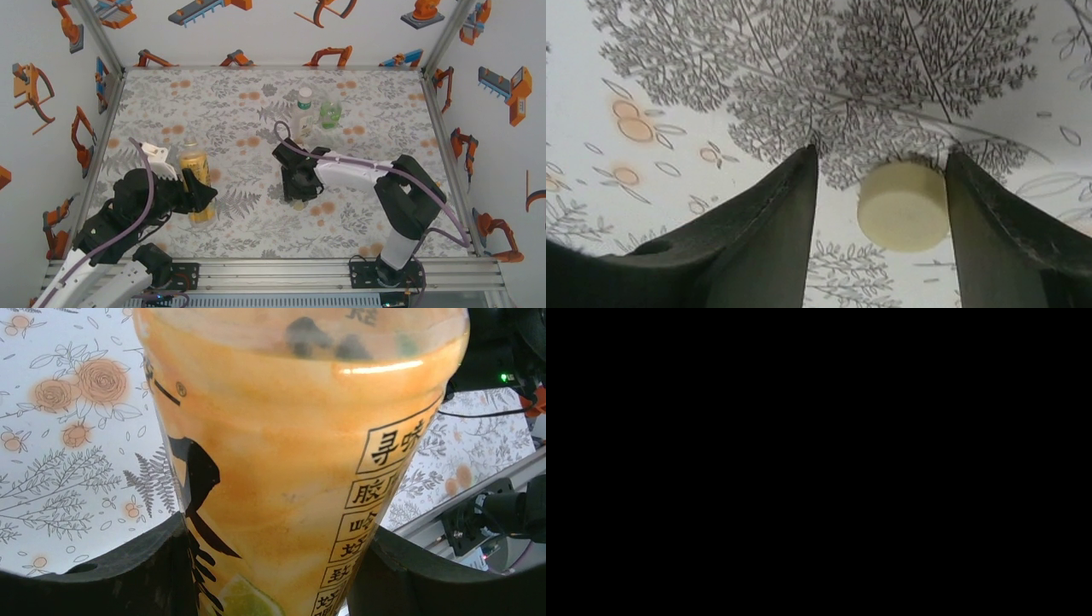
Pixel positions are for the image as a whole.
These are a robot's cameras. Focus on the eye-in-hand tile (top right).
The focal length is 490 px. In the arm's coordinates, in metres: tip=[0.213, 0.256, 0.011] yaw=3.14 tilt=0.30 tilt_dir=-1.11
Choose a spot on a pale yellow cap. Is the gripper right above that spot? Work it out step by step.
Pale yellow cap: pixel (904, 205)
Spot straight below the gripper: (882, 155)
Offset right in the picture ≈ 0.008 m
Offset up in the picture ≈ -0.011 m
Picture right, in the arm's axes = (cos(yaw), sin(yaw)) = (cos(3.14), sin(3.14)) = (-1.000, 0.002)
Picture up, in the arm's axes = (-sin(yaw), cos(yaw)) = (-0.002, -1.000)
Move = offset right · picture right + offset up · picture up = 0.008 · (-1.000, 0.002) + (-0.011) · (-0.002, -1.000) = (-0.008, 0.011) m
New position = tip + move = (0.213, 0.256) + (-0.008, 0.011) = (0.205, 0.267) m
Distance to move = √((-0.008)² + 0.011²) = 0.014 m
Lined up (within 0.02 m)? 0.014 < 0.02, so yes
